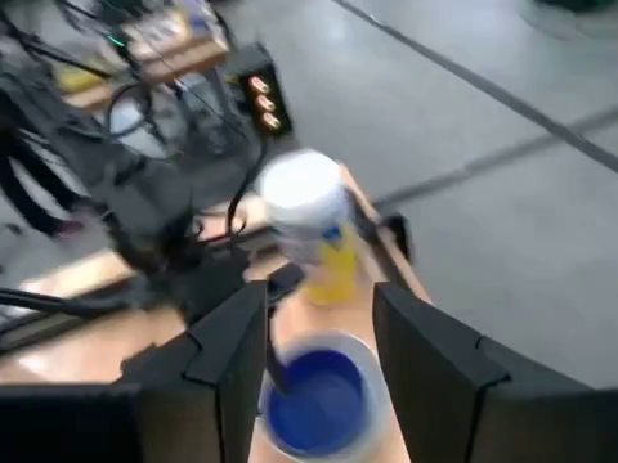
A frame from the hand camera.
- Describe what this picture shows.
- A blurry view past two black gripper fingers shows a light wooden surface with round containers, some dark equipment and cables, and a grey floor beyond.
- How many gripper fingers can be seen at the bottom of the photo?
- Two fingers.
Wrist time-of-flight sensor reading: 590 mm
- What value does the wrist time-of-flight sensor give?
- The wrist time-of-flight sensor reads 590 mm.
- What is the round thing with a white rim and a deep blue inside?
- It looks like a bowl or a similar round container.
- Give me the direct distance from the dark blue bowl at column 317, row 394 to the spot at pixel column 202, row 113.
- About 2.46 m.
